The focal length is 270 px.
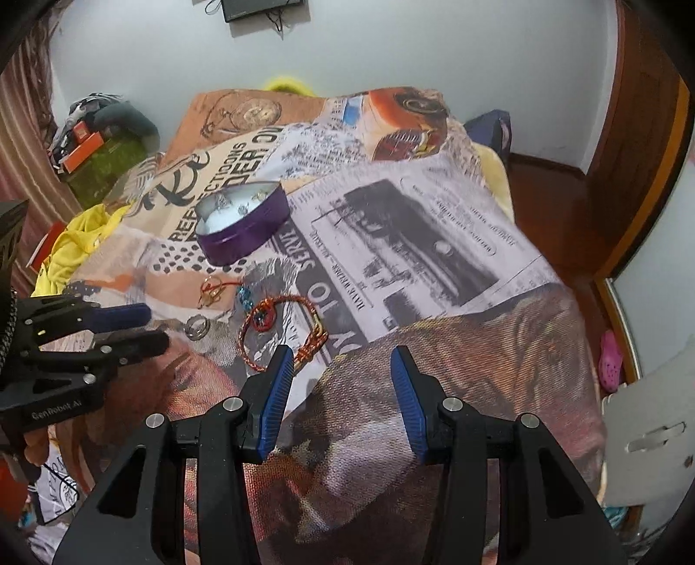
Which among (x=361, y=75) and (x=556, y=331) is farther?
(x=361, y=75)

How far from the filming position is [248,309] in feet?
0.628

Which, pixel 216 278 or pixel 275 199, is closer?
pixel 216 278

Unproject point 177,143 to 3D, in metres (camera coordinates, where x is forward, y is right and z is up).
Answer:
(0.539, -0.427, 0.379)

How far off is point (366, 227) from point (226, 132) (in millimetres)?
502

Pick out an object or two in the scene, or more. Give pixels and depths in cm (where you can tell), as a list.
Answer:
- gold-red charm (212,292): 20.8 cm
- pink shoe (610,354)
- silver ring (196,327)
- floor (560,174)
- orange braided bracelet (278,330)

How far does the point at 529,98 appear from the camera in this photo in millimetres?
981

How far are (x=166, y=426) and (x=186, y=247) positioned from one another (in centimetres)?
24.7

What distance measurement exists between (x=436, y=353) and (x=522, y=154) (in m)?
1.895

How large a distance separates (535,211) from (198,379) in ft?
5.089

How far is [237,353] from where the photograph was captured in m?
0.171

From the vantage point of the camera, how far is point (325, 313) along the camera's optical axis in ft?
0.576

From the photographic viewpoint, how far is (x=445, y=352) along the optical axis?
0.479ft

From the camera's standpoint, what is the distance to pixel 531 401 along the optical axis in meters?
0.121

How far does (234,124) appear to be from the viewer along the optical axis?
1.713 ft

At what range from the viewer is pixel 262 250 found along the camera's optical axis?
23.3 cm

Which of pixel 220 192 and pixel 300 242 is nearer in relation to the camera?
pixel 300 242

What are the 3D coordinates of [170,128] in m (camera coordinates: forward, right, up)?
(1.243, -1.085, 1.019)
